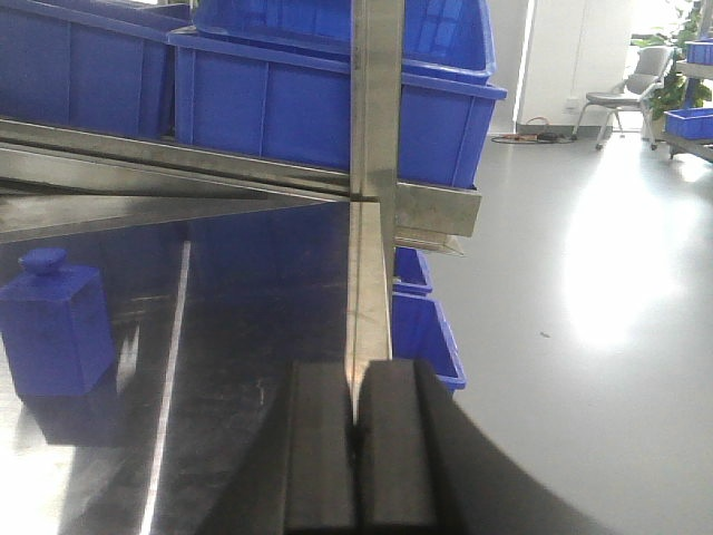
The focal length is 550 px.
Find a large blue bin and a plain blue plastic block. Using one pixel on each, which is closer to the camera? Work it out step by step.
Large blue bin: pixel (259, 100), depth ~ 78.5 cm
Plain blue plastic block: pixel (56, 329), depth ~ 33.2 cm
Compare the depths: 33.2 < 78.5
Closer to the camera: plain blue plastic block
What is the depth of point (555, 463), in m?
1.373
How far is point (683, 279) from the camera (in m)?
2.287
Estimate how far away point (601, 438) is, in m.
1.446
